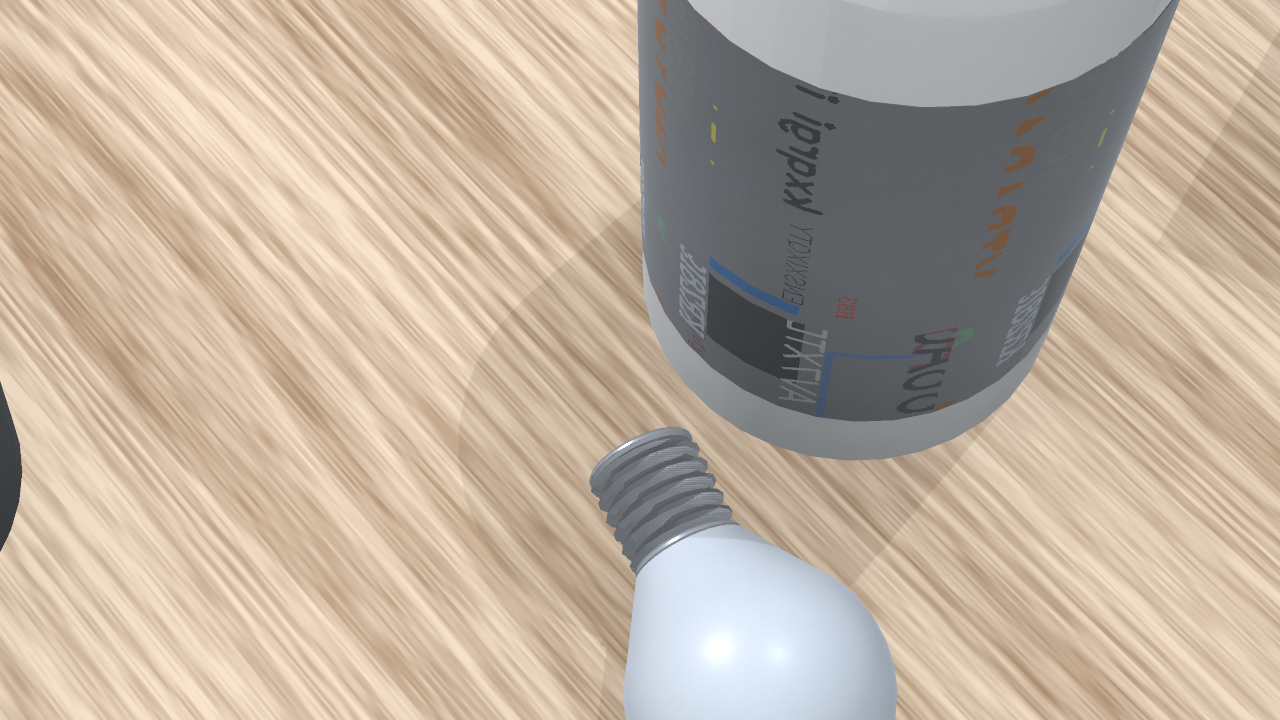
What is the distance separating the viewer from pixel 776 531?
0.989ft

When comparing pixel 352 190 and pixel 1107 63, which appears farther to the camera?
pixel 352 190

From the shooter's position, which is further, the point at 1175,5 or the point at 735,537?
the point at 735,537

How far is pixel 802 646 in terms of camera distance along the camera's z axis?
10.06 inches

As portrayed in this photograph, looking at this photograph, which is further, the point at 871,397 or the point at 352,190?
the point at 352,190

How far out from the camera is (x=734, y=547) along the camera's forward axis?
10.60 inches

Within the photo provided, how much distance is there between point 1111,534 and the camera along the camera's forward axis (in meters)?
0.301

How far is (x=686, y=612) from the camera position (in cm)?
26.2

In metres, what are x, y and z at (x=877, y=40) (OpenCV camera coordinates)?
(0.025, -0.033, 0.207)

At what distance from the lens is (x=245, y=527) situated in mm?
303

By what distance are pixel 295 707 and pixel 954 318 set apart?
0.111 meters

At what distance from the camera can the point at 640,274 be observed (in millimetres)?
321

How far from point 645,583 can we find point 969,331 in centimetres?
5.6

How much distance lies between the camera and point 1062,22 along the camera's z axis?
206mm

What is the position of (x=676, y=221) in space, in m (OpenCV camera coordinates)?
(0.005, -0.019, 0.271)

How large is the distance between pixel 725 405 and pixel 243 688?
0.275 feet

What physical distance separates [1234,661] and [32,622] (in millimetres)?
179
